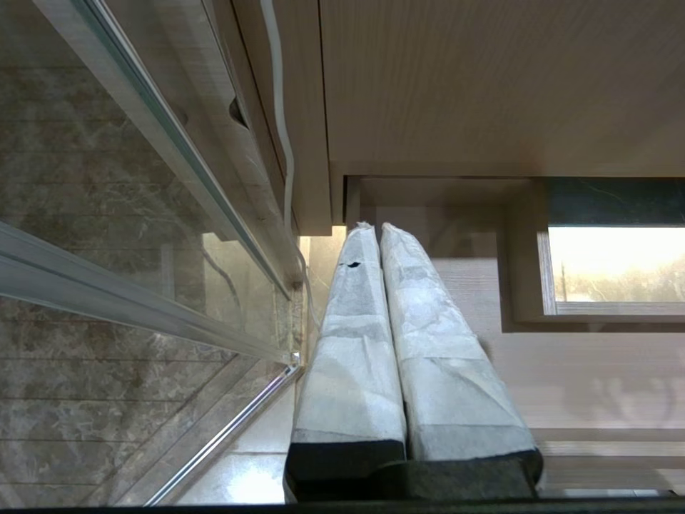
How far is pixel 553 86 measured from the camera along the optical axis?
15.30 inches

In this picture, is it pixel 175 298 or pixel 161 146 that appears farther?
pixel 175 298

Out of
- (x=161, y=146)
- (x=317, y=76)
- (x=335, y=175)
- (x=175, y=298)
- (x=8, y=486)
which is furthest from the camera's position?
(x=8, y=486)

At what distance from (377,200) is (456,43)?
35.1 centimetres

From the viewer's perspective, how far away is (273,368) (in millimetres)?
875

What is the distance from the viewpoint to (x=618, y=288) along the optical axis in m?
0.760

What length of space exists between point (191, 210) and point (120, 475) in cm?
71.4

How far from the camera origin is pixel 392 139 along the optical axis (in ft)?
1.571

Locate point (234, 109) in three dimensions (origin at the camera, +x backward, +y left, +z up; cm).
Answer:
(-33.9, 8.0, 10.8)

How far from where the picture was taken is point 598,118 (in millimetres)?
438

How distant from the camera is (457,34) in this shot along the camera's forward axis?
0.326 meters

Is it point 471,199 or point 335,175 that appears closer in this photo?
point 335,175

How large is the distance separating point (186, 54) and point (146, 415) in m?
0.763

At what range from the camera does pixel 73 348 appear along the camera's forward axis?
875 millimetres

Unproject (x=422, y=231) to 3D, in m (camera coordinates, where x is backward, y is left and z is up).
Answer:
(-0.722, -0.122, 0.039)

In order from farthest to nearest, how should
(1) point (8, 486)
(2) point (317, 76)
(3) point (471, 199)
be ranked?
(1) point (8, 486), (3) point (471, 199), (2) point (317, 76)

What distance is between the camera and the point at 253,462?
33.89 inches

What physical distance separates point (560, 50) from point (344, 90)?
16.6 centimetres

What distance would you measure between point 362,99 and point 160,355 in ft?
2.250

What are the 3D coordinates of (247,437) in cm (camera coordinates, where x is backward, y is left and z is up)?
(-87.1, 18.1, -34.2)

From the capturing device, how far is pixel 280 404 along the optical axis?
890 mm

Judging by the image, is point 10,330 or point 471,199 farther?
point 10,330

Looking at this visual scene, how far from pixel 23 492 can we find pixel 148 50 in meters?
0.915
